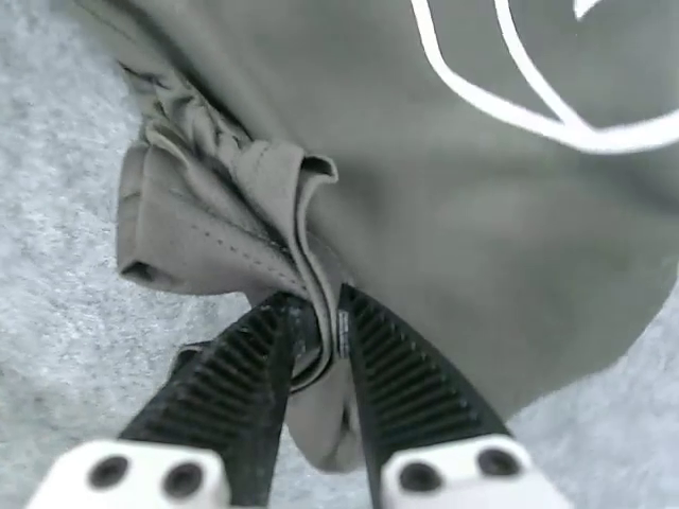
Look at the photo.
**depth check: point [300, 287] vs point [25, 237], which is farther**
point [25, 237]

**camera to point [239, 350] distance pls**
105 millimetres

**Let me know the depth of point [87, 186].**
160 millimetres

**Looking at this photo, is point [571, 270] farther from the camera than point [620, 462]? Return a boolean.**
false

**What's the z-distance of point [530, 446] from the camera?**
216 millimetres

